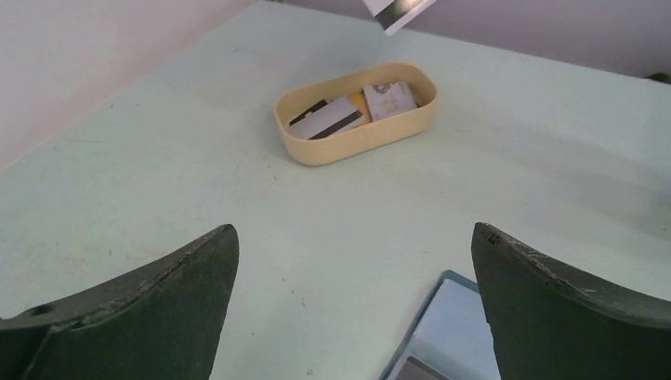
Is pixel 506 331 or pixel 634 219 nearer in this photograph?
pixel 506 331

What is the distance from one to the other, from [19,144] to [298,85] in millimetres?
354

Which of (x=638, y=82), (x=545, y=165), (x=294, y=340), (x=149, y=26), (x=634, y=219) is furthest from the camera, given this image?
(x=149, y=26)

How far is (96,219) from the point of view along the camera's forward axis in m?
0.434

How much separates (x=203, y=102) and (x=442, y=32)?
41.8 cm

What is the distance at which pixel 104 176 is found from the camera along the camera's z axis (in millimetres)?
476

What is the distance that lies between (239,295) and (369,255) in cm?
12.1

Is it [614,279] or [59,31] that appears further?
[59,31]

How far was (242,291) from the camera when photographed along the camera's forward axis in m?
0.361

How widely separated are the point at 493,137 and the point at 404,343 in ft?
0.873

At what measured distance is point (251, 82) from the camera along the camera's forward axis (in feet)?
1.898

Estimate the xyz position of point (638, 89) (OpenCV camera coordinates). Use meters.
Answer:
(0.397, -0.132, 0.494)

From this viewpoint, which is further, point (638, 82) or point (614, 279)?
point (638, 82)

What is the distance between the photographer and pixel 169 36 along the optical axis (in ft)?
2.114

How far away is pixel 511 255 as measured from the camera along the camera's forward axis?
10.9cm

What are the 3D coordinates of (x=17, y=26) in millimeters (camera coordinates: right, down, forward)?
(-361, -186, 470)

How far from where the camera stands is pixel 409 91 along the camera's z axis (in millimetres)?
496

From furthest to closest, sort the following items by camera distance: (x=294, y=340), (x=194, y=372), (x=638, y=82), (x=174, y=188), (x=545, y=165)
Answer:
(x=638, y=82) > (x=174, y=188) > (x=545, y=165) > (x=294, y=340) > (x=194, y=372)

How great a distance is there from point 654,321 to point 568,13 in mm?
650

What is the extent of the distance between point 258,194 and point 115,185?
16.9 centimetres

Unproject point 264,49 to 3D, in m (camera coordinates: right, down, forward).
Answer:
(-0.112, -0.223, 0.636)

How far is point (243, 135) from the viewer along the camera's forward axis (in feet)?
1.646

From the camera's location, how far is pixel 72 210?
44.4 centimetres
